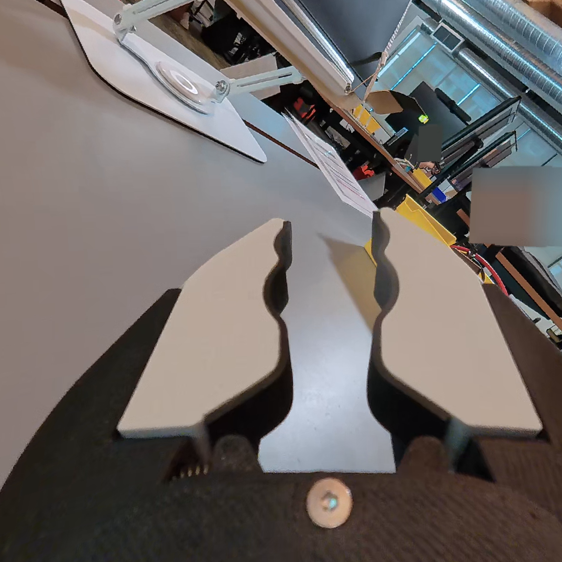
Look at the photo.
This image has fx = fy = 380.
(1) Between the spot at pixel (212, 226) and the spot at pixel (506, 275), how far is it?
1. 3663 mm
2. 1773 mm
3. 858 mm
4. 7567 mm
Solution: 2.
(2) Work out how far the spot at pixel (68, 1) is from the spot at pixel (86, 254).
1. 667 mm
2. 161 mm
3. 1357 mm
4. 327 mm
Solution: 4.
(3) how far is the spot at pixel (309, 136) from the spot at pixel (318, 251) in real life
1. 251 mm
2. 526 mm
Solution: 2.
(4) Is the spot at pixel (559, 556) out past 80 mm from the camera?
1. Yes
2. No
Solution: 2.
(5) Tell me how far into the scene the spot at pixel (86, 254) sits, measured from the camera.
1. 813 mm
2. 201 mm
3. 1636 mm
4. 404 mm
Solution: 2.
(6) Between the spot at pixel (212, 226) and the spot at pixel (318, 251), which is further from where the shot was taken?
1. the spot at pixel (318, 251)
2. the spot at pixel (212, 226)
Solution: 1.
(7) Please report the distance between the lens and the spot at pixel (309, 136).
1. 849 mm
2. 1382 mm
3. 522 mm
Solution: 1.
